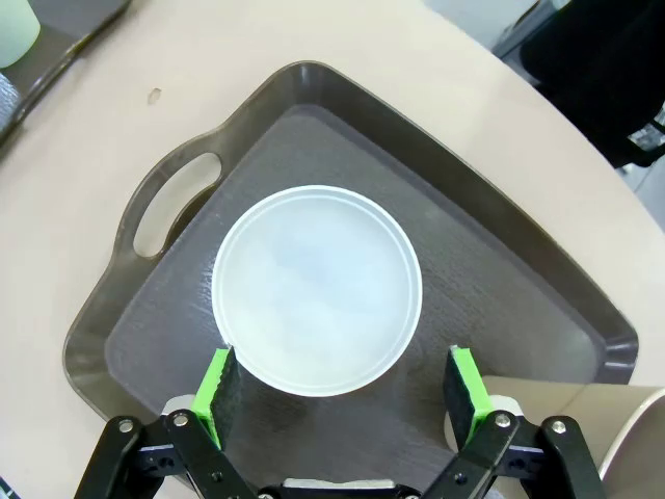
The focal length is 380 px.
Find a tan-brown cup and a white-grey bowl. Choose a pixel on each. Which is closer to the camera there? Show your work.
Tan-brown cup: at (613, 437), depth ≈ 9.7 cm
White-grey bowl: at (317, 301), depth ≈ 22.9 cm
Comparison: 9.7 < 22.9
Closer to the camera: tan-brown cup
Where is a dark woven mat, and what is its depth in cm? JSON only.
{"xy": [488, 301], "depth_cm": 26.2}
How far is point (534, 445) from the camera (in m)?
0.09
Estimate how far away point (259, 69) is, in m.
0.27
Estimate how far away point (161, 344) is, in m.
0.23
